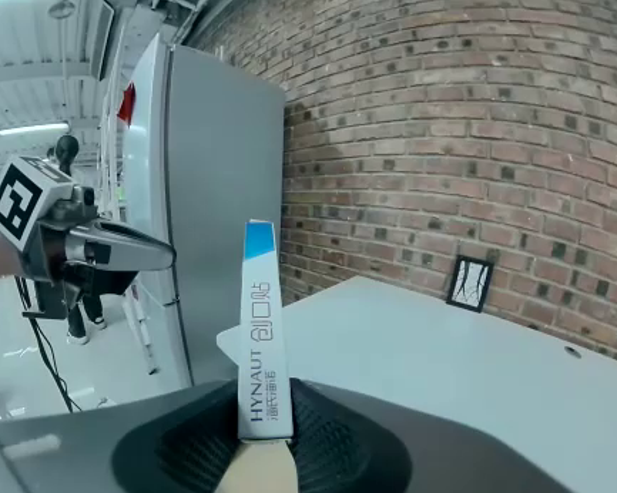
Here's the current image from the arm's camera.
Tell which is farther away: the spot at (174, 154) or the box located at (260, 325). spot at (174, 154)
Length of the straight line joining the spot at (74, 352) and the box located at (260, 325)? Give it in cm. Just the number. 198.2
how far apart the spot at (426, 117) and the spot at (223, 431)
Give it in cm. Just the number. 86.0
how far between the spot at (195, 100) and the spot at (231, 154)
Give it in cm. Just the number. 21.5
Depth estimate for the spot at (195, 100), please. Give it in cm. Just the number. 56.7
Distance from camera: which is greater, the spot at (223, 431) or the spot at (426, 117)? spot at (426, 117)
